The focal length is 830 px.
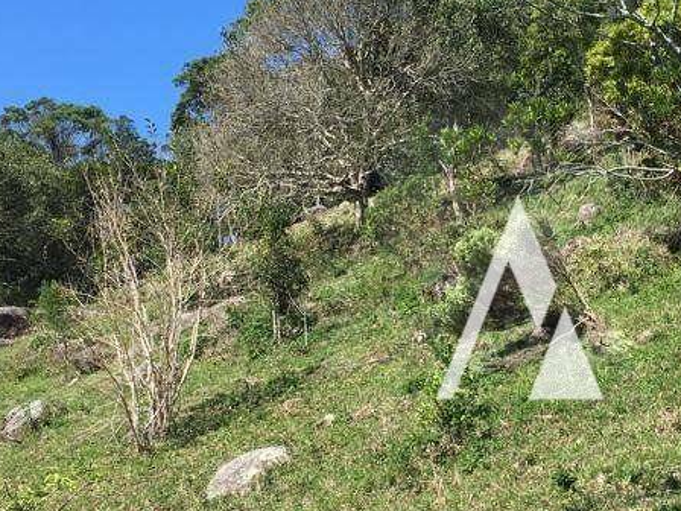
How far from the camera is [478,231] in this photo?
849 inches

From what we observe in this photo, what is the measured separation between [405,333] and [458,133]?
42.7ft

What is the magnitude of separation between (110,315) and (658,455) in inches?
574

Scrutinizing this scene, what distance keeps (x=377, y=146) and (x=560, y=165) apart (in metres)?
29.0

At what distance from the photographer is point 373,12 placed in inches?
1605

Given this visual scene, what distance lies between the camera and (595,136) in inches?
516

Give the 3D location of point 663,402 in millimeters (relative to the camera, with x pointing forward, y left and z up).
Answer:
(12975, -5273, -2398)

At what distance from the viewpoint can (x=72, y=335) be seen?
1347 inches

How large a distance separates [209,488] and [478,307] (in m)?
8.04

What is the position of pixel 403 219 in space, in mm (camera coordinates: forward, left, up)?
(33021, -2597, 1420)

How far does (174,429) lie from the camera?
2111 cm

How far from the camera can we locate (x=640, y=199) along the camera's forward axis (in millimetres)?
25162

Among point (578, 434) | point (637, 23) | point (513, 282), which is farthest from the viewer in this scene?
point (513, 282)

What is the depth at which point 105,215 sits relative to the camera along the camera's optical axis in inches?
875

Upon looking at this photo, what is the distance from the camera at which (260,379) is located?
23.5m

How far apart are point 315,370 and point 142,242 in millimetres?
7971

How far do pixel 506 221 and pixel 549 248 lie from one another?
3.33 m

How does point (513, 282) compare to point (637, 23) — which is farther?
point (513, 282)

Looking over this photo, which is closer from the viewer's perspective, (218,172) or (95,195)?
(95,195)

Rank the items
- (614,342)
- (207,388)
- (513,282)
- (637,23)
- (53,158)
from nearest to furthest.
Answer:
(637,23)
(614,342)
(513,282)
(207,388)
(53,158)

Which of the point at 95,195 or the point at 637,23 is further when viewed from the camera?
the point at 95,195

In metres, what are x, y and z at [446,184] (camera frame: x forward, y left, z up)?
(33.67, -4.38, 2.88)

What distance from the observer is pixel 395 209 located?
34.6m
